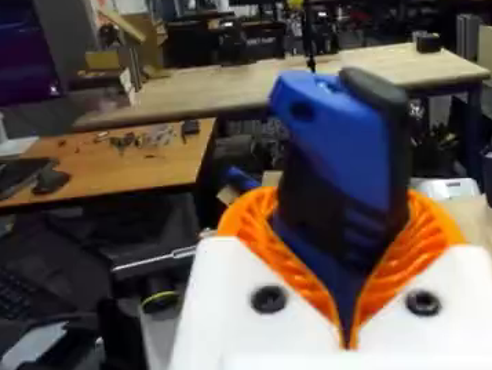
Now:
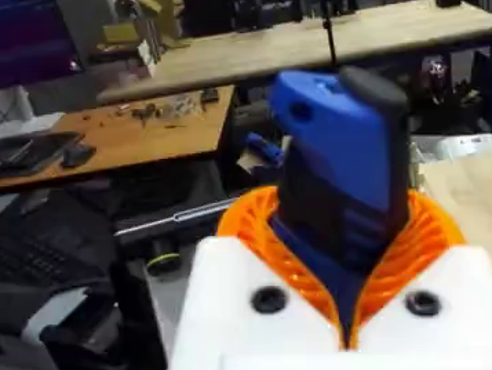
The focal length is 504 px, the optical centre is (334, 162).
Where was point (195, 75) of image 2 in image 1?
[176, 105]
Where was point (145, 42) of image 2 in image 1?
[127, 70]
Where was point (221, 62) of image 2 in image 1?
[202, 94]
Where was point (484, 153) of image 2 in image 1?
[463, 197]
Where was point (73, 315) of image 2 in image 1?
[52, 351]
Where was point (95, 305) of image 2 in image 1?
[74, 341]
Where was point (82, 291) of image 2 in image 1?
[61, 326]
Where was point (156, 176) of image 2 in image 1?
[131, 206]
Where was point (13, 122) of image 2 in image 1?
out of view
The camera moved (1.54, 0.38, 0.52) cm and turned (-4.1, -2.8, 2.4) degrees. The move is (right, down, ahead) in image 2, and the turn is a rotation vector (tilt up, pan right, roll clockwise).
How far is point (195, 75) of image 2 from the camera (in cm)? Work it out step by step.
Match in image 1: (176, 105)
Lens distortion: small
Without the rotation = (176, 105) rotated by (4.1, 2.8, -2.4) degrees = (198, 75)
Parallax in x = 198 - 195 = 3 px, too small to triangulate
Depth by eye ≈ 239.3 cm
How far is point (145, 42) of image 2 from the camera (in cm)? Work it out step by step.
Match in image 1: (127, 70)
Lens distortion: small
Without the rotation = (127, 70) rotated by (4.1, 2.8, -2.4) degrees = (148, 43)
Parallax in x = 148 - 145 = 3 px, too small to triangulate
Depth by eye ≈ 264.3 cm
